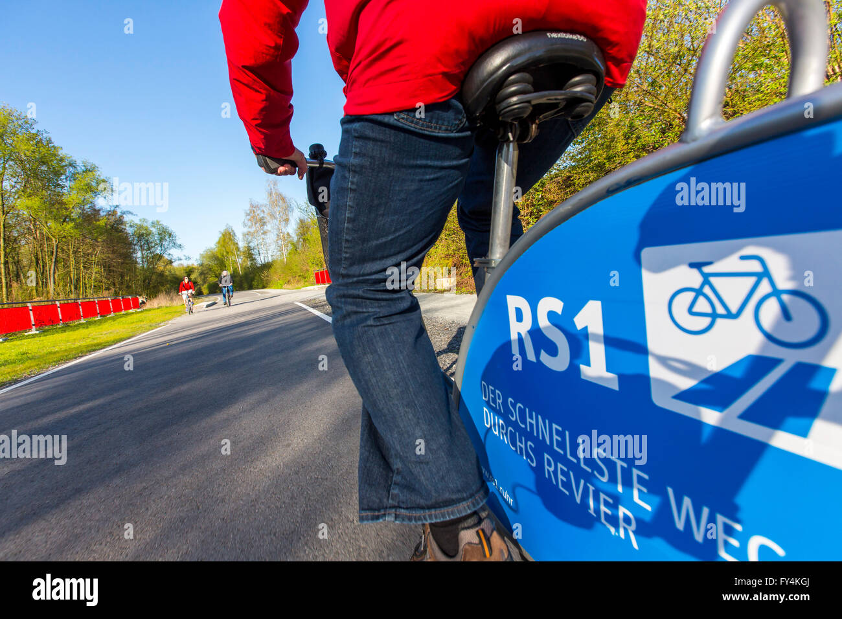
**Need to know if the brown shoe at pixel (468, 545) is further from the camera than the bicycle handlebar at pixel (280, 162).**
No.

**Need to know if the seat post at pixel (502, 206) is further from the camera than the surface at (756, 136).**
Yes.

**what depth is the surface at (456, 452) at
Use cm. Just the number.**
63.5

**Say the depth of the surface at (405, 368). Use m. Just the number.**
0.639

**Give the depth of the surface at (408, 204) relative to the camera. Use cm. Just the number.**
61.2

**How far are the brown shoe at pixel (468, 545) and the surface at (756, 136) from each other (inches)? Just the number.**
23.2

